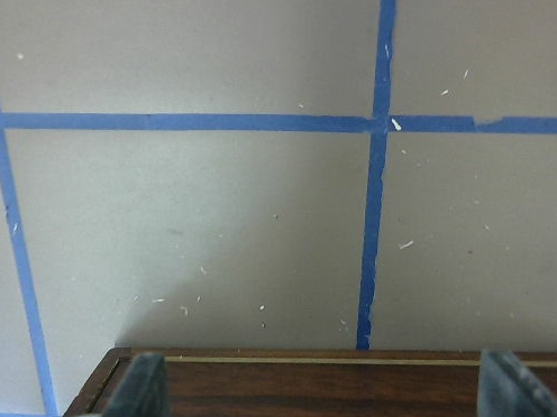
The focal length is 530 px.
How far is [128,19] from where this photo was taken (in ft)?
1.009

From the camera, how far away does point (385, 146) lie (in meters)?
0.319

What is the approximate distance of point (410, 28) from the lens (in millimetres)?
296

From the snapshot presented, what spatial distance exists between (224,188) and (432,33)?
0.153 m

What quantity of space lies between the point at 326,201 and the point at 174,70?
12.1cm

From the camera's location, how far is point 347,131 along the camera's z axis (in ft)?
1.043

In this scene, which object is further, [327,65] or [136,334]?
[136,334]

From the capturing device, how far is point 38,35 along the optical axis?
31.5 cm

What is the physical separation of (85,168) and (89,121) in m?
0.031

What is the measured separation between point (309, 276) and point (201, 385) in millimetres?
99

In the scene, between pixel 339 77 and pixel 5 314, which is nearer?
pixel 339 77

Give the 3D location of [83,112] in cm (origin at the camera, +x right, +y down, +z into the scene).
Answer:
(-12.0, -5.9, 32.8)

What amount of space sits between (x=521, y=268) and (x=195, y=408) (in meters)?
0.224

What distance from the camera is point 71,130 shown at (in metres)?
0.332

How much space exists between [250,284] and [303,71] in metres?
0.143

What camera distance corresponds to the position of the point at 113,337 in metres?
0.379

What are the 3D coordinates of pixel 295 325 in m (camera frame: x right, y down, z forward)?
(0.012, 0.082, 0.363)

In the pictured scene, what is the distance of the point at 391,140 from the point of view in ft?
1.041

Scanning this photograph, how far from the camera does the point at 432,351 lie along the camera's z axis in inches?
14.19

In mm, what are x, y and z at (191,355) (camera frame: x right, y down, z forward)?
(-61, 104, 365)

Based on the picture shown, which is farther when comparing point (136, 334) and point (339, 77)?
point (136, 334)
